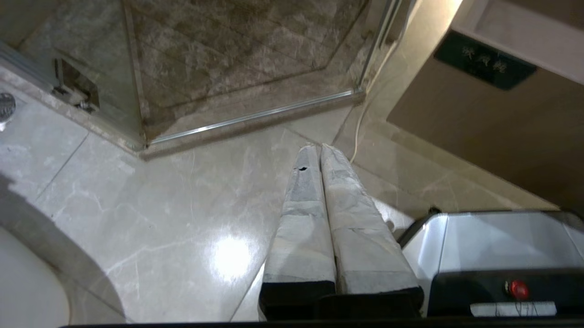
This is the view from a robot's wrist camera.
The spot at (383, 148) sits 68.8 cm from the camera.
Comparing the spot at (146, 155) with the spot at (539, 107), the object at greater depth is the spot at (146, 155).
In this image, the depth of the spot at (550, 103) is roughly 31.7 cm.
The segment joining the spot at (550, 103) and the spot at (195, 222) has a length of 61.4 cm.
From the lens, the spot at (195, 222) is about 64.7 cm away.
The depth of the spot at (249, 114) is 68.5 cm.
